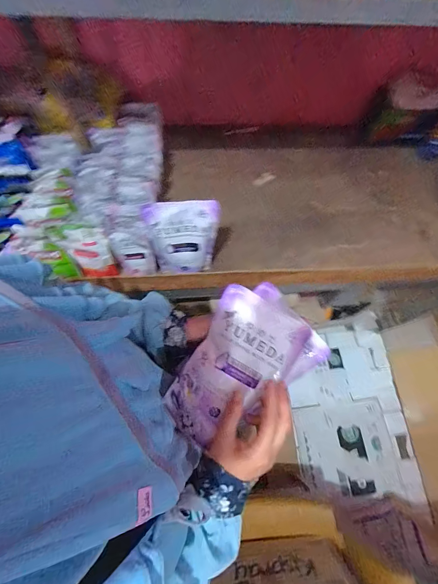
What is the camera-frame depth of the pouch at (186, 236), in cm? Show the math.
Edges: (143, 219), (220, 219)
Physical size across the view: about 15.2 cm
Size in the image = 220 - 143 = 77 px
Focal length: about 280 px
Distance = focal length * physical size / size in the image = 280 * 15.2 / 77 = 55.3 cm
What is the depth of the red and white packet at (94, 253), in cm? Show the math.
Edges: (64, 229), (118, 274)
Physical size across the view: about 14.5 cm
Size in the image = sqrt((118 - 64)^2 + (274 - 229)^2) = 70 px
Distance = focal length * physical size / size in the image = 280 * 14.5 / 70 = 58.0 cm
